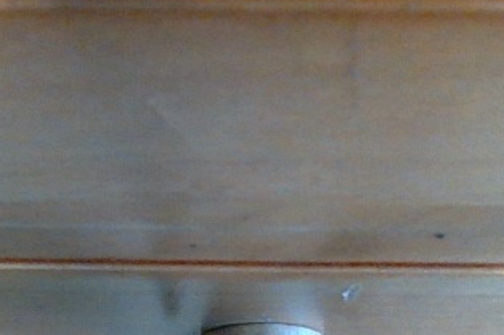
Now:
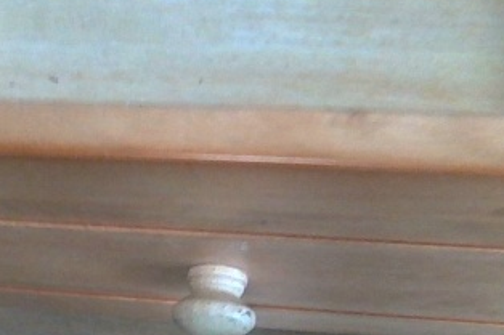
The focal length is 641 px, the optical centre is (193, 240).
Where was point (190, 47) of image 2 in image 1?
hidden
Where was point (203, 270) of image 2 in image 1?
moved
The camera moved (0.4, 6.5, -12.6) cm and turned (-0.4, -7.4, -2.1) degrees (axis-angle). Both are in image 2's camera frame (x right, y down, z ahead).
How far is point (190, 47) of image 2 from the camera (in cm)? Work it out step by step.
In image 1: hidden, so can't triangulate
Depth ≈ 27.4 cm
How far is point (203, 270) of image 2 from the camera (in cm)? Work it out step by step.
In image 1: it moved, so can't triangulate
Depth ≈ 19.2 cm
